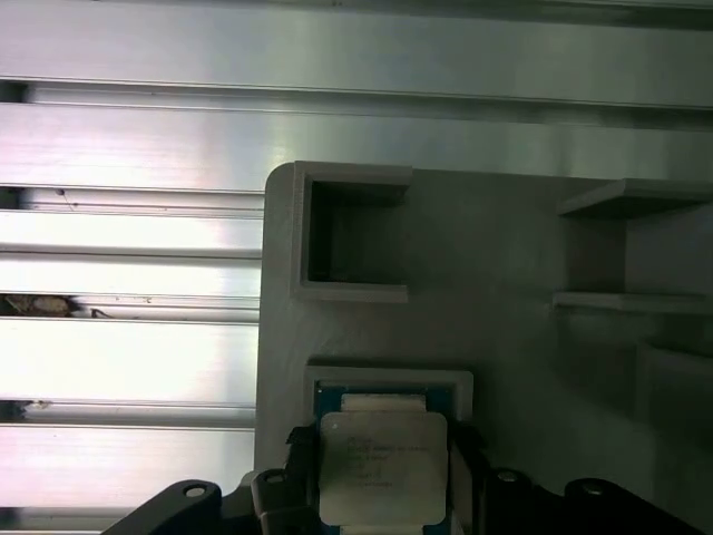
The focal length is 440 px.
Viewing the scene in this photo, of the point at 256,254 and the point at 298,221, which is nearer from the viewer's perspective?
the point at 298,221

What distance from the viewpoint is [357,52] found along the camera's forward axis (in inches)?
6.54

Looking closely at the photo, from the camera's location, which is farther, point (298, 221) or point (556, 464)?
point (556, 464)

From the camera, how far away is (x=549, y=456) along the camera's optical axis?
0.16 meters

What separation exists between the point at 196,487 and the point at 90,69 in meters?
0.15

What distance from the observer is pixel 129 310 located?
0.17 m

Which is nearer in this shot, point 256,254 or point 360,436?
point 360,436

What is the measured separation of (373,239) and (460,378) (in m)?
0.06

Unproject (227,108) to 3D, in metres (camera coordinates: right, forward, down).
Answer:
(-0.049, 0.166, -0.062)

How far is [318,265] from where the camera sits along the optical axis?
13.9 cm

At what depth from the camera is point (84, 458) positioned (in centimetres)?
16.4

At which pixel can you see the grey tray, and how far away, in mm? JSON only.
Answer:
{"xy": [501, 246], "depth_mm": 162}

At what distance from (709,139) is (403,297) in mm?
145

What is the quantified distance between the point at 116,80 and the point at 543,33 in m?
0.16

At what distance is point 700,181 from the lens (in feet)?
0.56

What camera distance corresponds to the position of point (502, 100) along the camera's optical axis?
169 millimetres

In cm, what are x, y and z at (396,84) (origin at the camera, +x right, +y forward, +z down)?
(1.5, 16.7, -7.2)

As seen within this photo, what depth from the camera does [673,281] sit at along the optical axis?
0.457 feet
